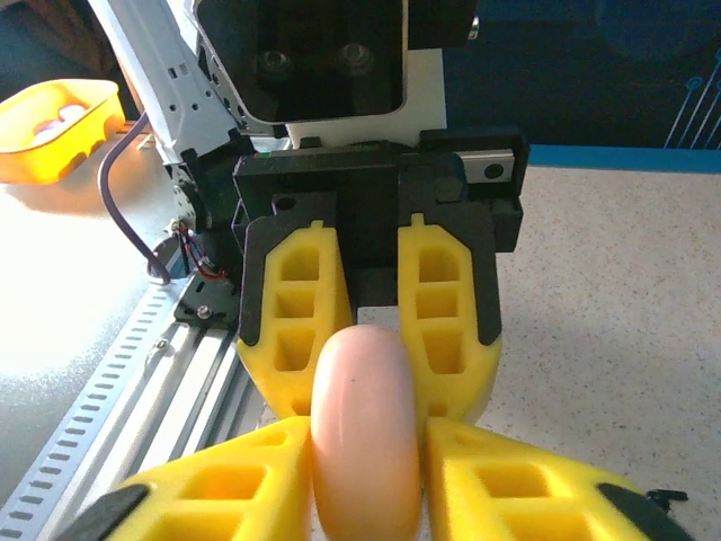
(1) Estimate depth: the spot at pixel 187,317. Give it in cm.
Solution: About 44.5 cm.
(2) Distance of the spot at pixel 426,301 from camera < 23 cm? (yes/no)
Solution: Yes.
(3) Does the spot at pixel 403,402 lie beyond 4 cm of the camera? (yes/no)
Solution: Yes.
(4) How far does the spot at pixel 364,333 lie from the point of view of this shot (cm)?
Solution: About 8.8 cm.
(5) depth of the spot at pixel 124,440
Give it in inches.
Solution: About 14.3 in.
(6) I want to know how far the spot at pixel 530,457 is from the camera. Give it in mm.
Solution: About 71 mm.
